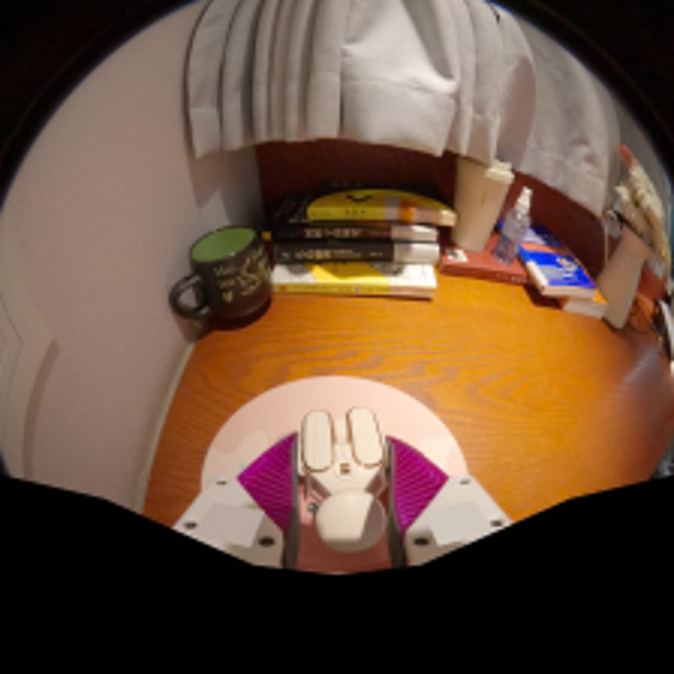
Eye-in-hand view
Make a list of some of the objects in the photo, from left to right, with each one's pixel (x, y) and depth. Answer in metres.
1. black mug: [230, 275]; 0.247 m
2. pink round mat: [281, 410]; 0.232 m
3. book: [284, 251]; 0.334 m
4. book: [359, 278]; 0.323 m
5. book: [401, 206]; 0.320 m
6. book: [452, 260]; 0.353 m
7. white paper cup: [479, 194]; 0.291 m
8. clear spray bottle: [516, 224]; 0.297 m

